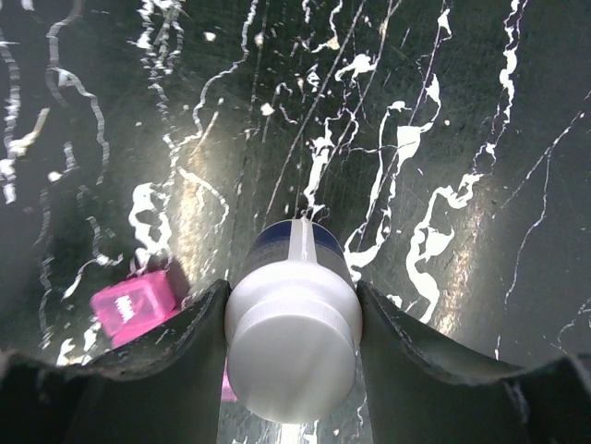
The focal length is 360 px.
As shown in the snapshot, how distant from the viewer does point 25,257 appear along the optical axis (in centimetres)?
23.2

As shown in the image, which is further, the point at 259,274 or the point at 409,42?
the point at 409,42

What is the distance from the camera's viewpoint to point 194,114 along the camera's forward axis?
0.20 meters

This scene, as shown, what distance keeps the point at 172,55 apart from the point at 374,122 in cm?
11.6

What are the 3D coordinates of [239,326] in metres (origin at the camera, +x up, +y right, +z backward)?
(-0.031, -0.018, -0.111)

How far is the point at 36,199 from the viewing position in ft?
0.73

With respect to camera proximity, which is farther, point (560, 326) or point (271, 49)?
point (560, 326)

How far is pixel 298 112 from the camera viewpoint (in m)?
0.20

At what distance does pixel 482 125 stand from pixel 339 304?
14.1 cm

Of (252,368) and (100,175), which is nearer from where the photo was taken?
(252,368)

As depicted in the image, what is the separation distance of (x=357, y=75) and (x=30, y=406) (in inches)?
7.60

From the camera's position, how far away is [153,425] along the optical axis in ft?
0.22

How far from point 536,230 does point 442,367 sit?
175mm

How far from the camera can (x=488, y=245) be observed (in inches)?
8.35

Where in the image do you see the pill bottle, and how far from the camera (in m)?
[292,356], 0.107 m

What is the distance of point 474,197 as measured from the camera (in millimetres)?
205

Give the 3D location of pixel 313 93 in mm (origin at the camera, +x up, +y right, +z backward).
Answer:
(72, 8, -197)

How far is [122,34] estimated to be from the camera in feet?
0.64
